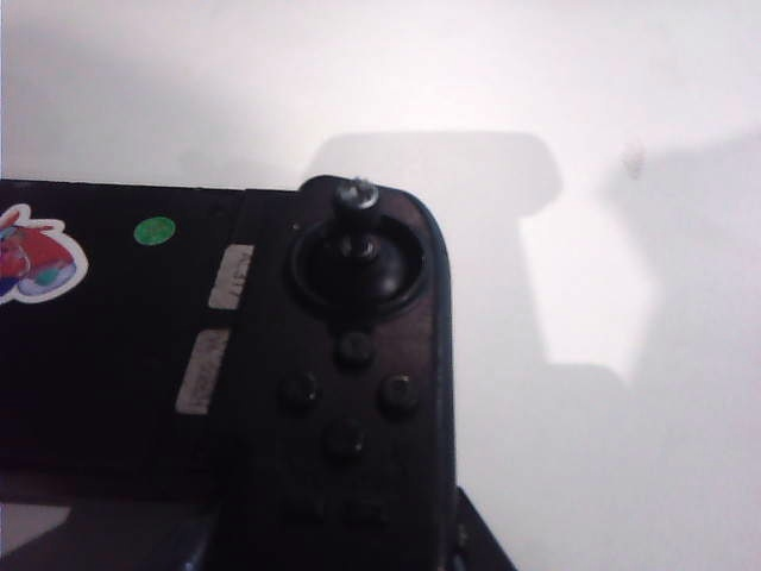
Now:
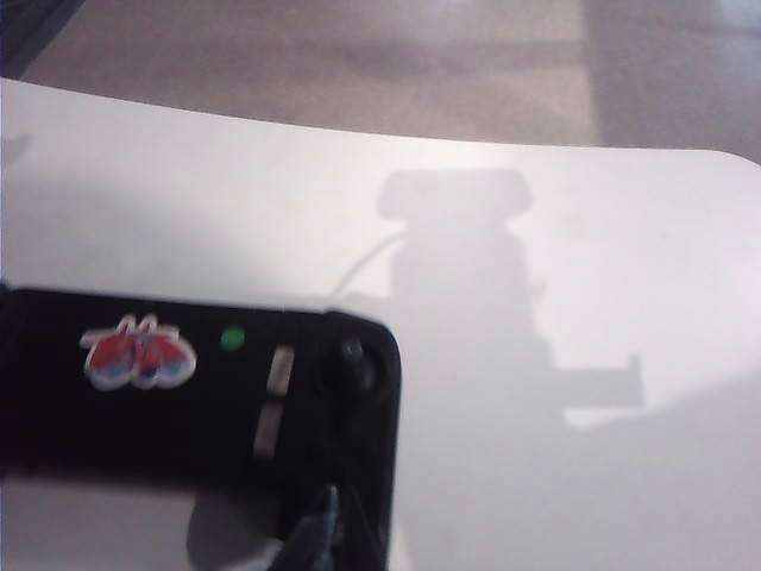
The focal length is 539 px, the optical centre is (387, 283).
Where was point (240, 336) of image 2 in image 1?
[168, 226]
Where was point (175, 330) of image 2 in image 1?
[59, 220]
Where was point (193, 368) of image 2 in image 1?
[81, 274]
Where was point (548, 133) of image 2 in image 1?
hidden
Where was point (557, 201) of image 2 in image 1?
[638, 42]
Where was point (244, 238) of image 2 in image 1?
[184, 109]
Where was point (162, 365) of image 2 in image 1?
[29, 272]
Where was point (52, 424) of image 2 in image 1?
out of view
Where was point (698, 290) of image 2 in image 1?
out of view
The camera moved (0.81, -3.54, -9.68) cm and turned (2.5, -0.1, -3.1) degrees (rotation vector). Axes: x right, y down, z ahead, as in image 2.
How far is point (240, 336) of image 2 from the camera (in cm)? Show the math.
In image 1: (168, 226)
Lens distortion: small
Without the rotation = (168, 226) rotated by (-2.5, 0.1, 3.1) degrees = (173, 238)
Shift in y = 238 - 336 = -98 px
Pixels from centre = 238 - 283 = -45 px
Depth = (focal length × move down - pixels from centre × move ahead) / shift = (539 × (-3.54) - (-45) × (-9.68)) / (-98) = (-1908.06 - 435.6) / (-98) = -2343.66 / (-98) = 23.9 cm
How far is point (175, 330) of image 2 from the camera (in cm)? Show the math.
In image 1: (59, 220)
Lens distortion: small
Without the rotation = (59, 220) rotated by (-2.5, 0.1, 3.1) degrees = (65, 226)
Shift in x = 65 - 175 = -110 px
Pixels from centre = 65 - 387 = -322 px
Depth = (focal length × move right - pixels from centre × move ahead) / shift = (539 × 0.81 - (-322) × (-9.68)) / (-110) = (436.59 - 3116.96) / (-110) = -2680.37 / (-110) = 24.4 cm
